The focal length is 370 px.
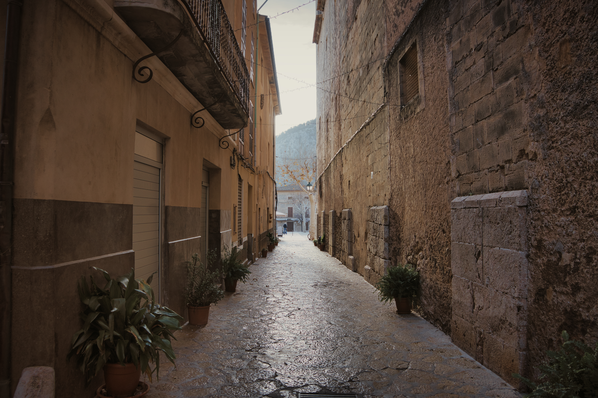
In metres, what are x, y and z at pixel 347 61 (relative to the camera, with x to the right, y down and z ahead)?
(1.66, -4.73, 12.68)

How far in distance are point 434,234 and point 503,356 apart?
2081mm

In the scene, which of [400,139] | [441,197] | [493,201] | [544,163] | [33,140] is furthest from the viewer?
[400,139]

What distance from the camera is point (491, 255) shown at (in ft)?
12.2

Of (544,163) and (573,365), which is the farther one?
(544,163)

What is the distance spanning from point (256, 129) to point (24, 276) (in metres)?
12.4

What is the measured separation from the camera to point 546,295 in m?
3.02

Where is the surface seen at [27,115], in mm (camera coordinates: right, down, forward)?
(-1707, -524, 2320)

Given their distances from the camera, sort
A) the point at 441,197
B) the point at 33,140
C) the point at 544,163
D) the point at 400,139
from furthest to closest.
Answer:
the point at 400,139, the point at 441,197, the point at 544,163, the point at 33,140

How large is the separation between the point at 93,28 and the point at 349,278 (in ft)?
26.1

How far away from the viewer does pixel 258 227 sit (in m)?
15.1

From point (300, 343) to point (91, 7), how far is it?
3867 mm

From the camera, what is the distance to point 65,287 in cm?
250

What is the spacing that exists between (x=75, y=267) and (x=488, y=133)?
4011 mm

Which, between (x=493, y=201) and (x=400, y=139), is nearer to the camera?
(x=493, y=201)

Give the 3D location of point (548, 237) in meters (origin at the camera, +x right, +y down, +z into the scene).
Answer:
(2.03, 0.31, 3.01)

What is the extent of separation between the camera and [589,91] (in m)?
2.61

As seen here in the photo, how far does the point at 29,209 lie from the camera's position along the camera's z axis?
7.56 ft

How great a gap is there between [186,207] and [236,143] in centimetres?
450

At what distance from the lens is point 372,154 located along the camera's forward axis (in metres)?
9.05

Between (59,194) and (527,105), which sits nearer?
(59,194)

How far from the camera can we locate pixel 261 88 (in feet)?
52.3

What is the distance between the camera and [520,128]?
339 cm
